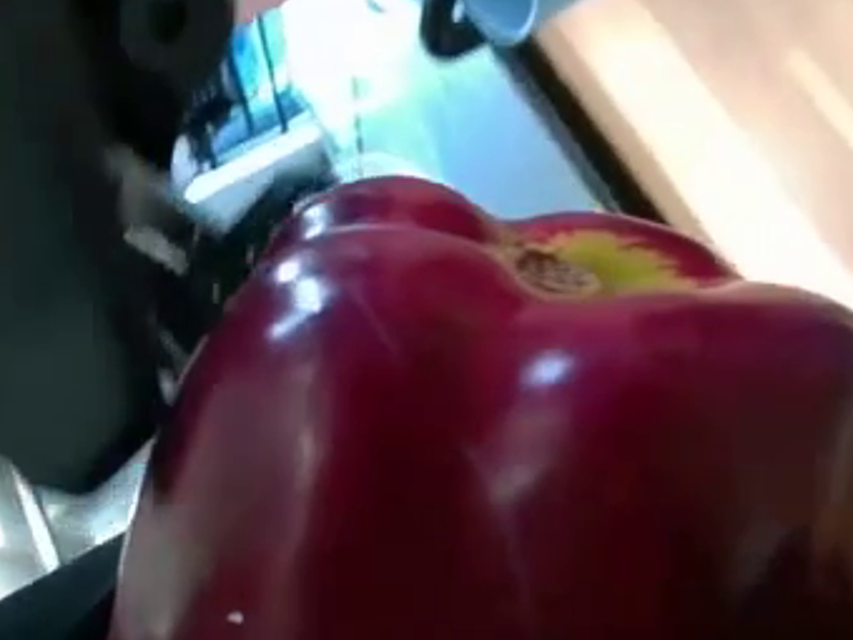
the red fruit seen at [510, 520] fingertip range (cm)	5
